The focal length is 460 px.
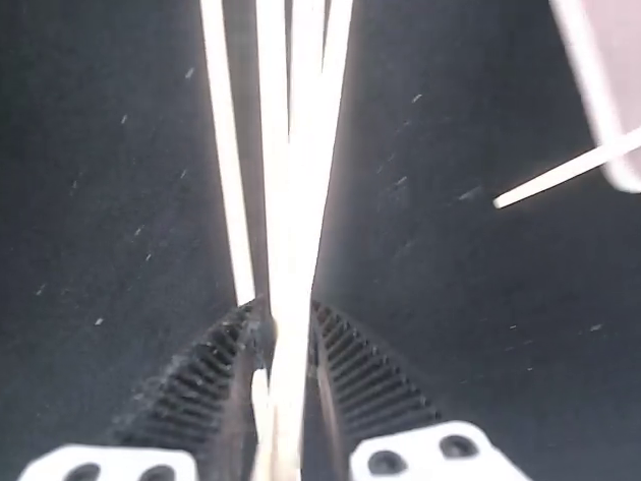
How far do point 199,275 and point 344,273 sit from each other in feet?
0.184

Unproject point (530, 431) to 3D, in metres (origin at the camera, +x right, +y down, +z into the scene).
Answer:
(0.099, 0.090, 0.221)

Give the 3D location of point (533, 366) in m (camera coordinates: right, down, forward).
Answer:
(0.097, 0.057, 0.213)

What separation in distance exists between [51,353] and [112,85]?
0.098 meters

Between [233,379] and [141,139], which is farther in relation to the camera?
[141,139]

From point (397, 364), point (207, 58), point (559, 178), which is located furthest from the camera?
point (559, 178)

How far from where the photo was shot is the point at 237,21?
6.20 inches

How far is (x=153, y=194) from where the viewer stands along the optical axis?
0.163 metres

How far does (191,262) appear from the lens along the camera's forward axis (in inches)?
6.72

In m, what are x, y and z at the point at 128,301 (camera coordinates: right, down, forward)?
(-0.070, 0.022, 0.169)

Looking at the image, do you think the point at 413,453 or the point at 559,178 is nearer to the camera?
the point at 413,453

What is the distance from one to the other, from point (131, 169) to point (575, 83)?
0.576 ft

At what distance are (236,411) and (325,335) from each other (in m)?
0.028

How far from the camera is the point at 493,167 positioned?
188 mm

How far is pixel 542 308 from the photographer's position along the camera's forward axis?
207mm

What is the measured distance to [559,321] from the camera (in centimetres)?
21.0

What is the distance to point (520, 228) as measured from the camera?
0.196 meters

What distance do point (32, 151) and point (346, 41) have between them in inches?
4.50

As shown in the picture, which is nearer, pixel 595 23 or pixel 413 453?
pixel 413 453

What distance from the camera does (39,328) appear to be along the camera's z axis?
0.540 feet

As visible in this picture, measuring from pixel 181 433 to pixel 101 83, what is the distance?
12.2 centimetres

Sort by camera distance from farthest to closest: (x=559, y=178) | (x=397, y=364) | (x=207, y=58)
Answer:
(x=559, y=178), (x=207, y=58), (x=397, y=364)

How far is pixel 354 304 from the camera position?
188mm
